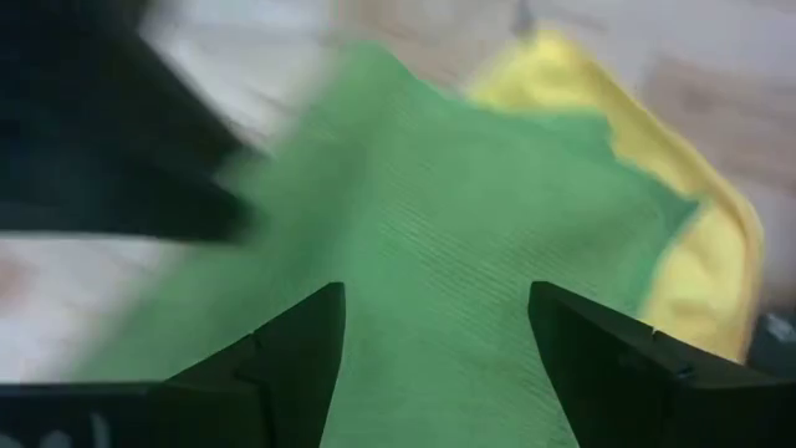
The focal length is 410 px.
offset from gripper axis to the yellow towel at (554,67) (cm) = right: 5.3 and up: 5.8
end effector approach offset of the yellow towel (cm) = 8.3
